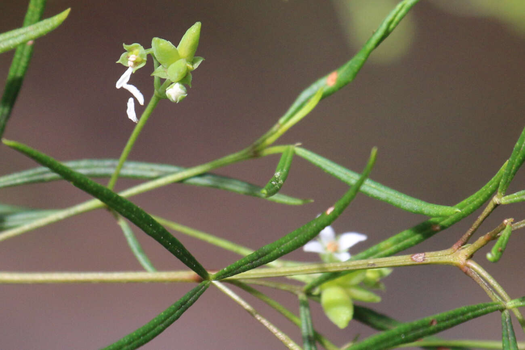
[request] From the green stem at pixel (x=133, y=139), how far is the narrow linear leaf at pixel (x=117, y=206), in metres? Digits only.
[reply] 0.014
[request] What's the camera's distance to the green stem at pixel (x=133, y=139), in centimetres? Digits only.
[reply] 7.3
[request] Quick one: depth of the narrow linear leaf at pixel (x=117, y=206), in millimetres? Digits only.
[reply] 61
